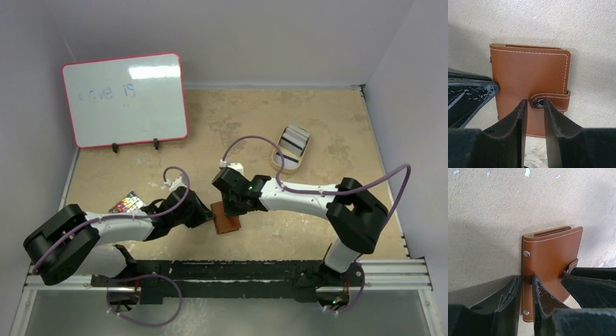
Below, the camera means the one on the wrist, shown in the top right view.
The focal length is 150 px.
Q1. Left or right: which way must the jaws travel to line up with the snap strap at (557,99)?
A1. To center on the snap strap at (557,99), the arm must translate right.

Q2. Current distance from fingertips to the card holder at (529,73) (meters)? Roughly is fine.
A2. Measured at the fingertips, my distance to the card holder at (529,73) is 0.03 meters.

